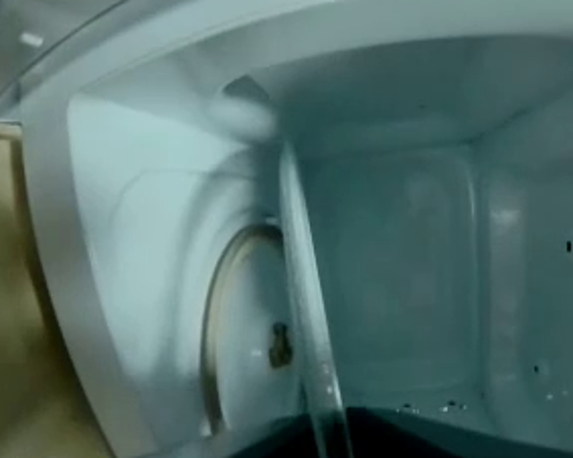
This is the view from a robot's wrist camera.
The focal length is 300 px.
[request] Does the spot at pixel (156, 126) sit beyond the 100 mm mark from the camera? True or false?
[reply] True.
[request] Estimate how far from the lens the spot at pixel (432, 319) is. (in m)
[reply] It's roughly 0.288 m from the lens.
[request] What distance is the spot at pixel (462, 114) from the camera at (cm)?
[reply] That's 17.9 cm.
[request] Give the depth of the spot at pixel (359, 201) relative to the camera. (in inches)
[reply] Estimated at 11.7 in.
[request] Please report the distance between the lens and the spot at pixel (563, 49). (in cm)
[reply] 7.1 cm.
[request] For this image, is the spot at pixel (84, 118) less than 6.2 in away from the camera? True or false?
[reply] True.
